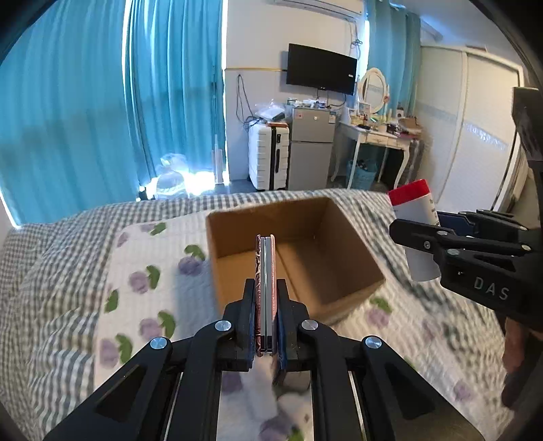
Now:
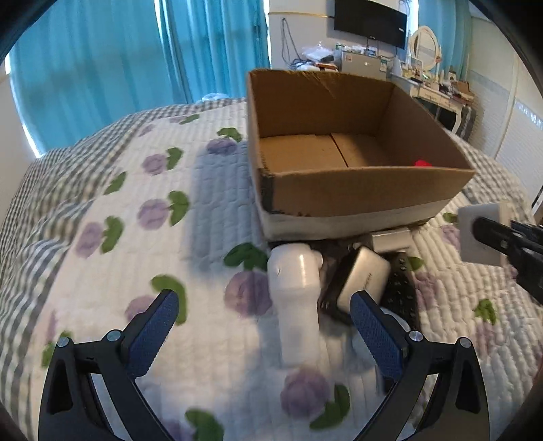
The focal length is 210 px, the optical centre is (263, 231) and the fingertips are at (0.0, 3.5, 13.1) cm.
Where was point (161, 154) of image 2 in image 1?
[141, 272]
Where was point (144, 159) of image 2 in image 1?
[129, 277]
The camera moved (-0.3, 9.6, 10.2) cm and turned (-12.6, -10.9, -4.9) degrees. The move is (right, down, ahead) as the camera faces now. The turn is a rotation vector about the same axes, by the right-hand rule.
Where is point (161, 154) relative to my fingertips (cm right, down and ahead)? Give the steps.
Match in image 1: (141, 272)
Lens distortion: too large to triangulate
Estimated depth ≈ 27.4 cm
Right of the camera ≈ -15.4 cm
Down from the camera ≈ -11.7 cm
From the fingertips = (right, down, depth) - fingertips = (-15.4, -11.7, 27.4) - (0.0, 3.5, 13.1) = (-15.4, -15.2, 14.3) cm
Would the fingertips close on that exact spot? no
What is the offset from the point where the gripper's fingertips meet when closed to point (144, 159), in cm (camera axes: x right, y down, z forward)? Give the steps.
Match in image 1: (129, 277)
Lens distortion: too large to triangulate
Estimated depth ≈ 26.5 cm
Right of the camera ≈ -17.8 cm
Down from the camera ≈ -10.8 cm
From the fingertips = (right, down, depth) - fingertips = (-17.8, -10.8, 26.5) - (0.0, 3.5, 13.1) = (-17.8, -14.3, 13.4) cm
Would the fingertips close on that exact spot? no
